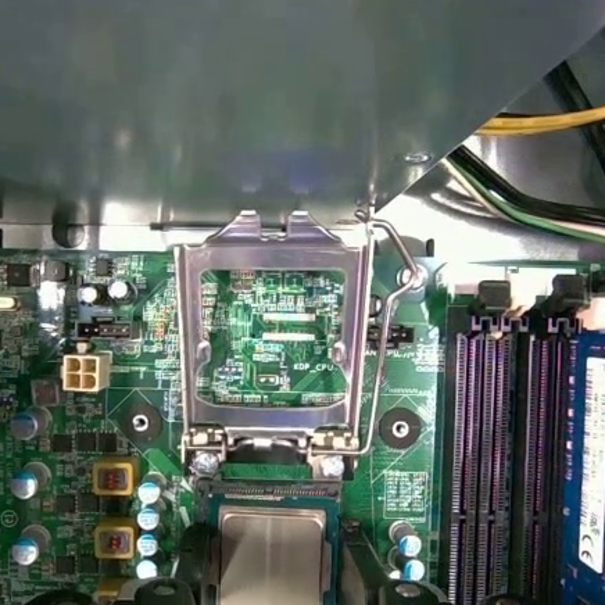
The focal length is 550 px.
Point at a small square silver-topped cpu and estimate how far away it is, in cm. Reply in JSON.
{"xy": [274, 550], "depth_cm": 15.2}
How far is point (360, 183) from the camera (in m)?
0.109
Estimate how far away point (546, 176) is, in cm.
16.5
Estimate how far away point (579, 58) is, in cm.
16.4
